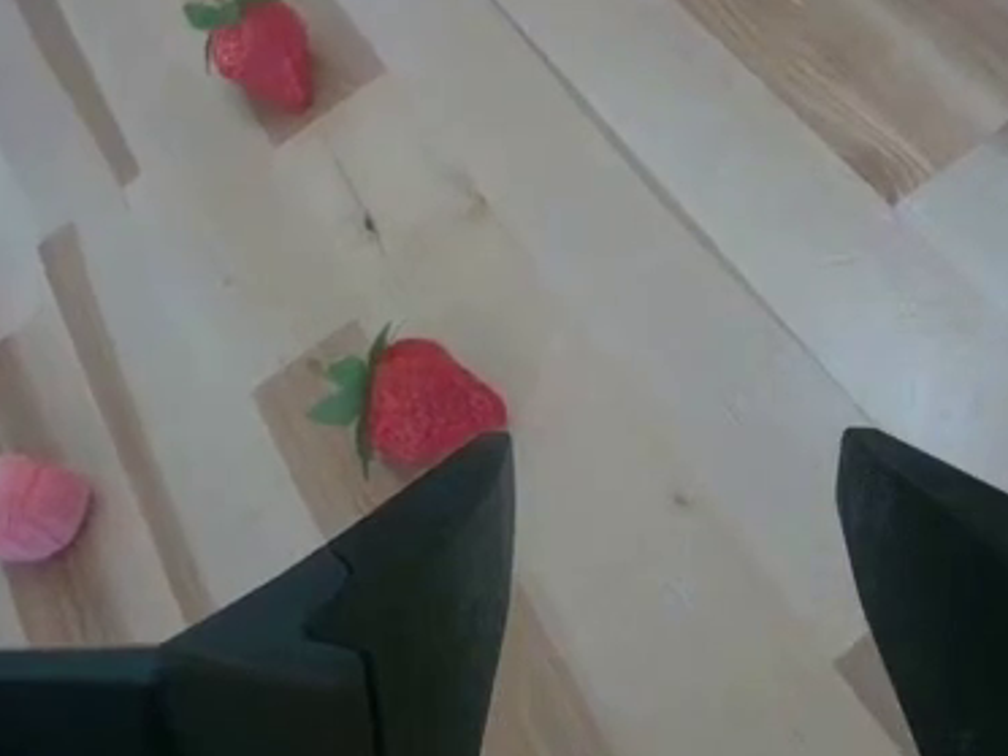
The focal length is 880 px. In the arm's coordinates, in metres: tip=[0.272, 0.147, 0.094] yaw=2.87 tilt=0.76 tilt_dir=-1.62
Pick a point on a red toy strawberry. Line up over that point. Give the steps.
Red toy strawberry: pixel (258, 36)
Where the gripper would land: (740, 562)
Error right in the picture ≈ -0.144 m
Error up in the picture ≈ 0.163 m
Picture right, in the arm's axes = (cos(yaw), sin(yaw)) = (cos(2.87), sin(2.87)) = (-0.963, 0.268)
Picture up, in the arm's axes = (-sin(yaw), cos(yaw)) = (-0.268, -0.963)
Move = error right × picture right + error up × picture up = -0.144 × (-0.963, 0.268) + 0.163 × (-0.268, -0.963) = (0.095, -0.196) m
New position = tip + move = (0.272, 0.147) + (0.095, -0.196) = (0.367, -0.049) m
Length of the move = √(0.095² + (-0.196)²) = 0.218 m
Lined up before the move (within 0.02 m)? 0.218 ≥ 0.02, so no
